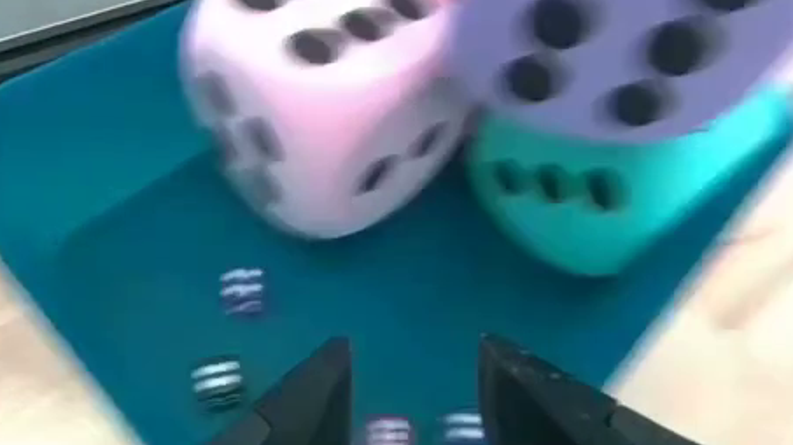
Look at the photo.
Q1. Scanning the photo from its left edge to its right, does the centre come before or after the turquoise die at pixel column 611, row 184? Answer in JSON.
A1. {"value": "before"}

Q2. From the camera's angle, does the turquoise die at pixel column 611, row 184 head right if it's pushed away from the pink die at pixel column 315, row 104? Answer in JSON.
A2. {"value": "yes"}

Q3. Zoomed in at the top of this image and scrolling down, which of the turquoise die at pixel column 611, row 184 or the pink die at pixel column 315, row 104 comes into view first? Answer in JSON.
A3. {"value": "the pink die"}

